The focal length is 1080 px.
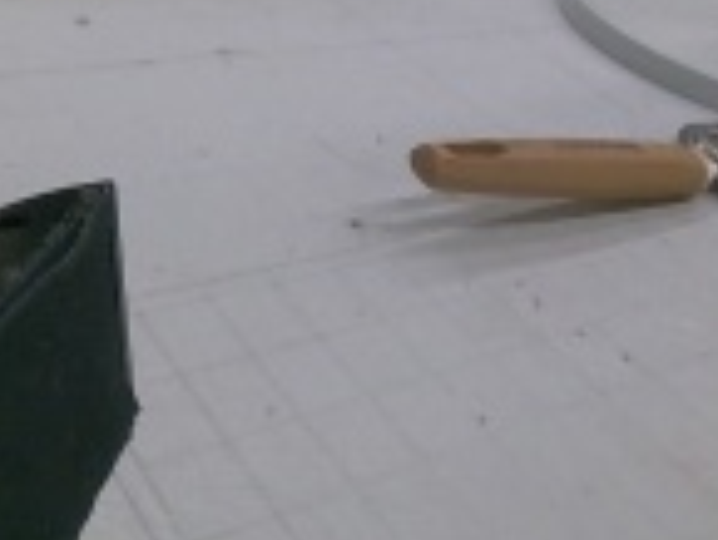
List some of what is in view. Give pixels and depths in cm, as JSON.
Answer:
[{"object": "wooden-handled strainer", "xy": [601, 170], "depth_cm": 34.9}]

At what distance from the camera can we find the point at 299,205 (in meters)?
0.330

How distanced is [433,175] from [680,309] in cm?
8.5

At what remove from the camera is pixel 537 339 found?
0.975 feet

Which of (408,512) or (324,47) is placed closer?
(408,512)

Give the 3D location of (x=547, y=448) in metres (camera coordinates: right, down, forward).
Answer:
(0.046, 0.043, 0.262)

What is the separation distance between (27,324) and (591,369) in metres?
0.230

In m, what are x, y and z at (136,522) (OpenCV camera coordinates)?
(-0.044, 0.050, 0.222)

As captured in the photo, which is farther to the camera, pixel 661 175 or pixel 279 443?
pixel 661 175

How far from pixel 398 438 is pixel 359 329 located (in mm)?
40

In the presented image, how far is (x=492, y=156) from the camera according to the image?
0.330 meters

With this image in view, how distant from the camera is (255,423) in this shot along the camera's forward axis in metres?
0.251

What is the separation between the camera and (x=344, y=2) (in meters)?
0.476

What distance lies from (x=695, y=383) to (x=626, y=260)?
0.192 feet

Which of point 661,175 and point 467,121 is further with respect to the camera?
point 467,121

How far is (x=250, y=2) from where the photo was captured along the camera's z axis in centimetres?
45.5

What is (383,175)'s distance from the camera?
13.97 inches

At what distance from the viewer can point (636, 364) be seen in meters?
0.295
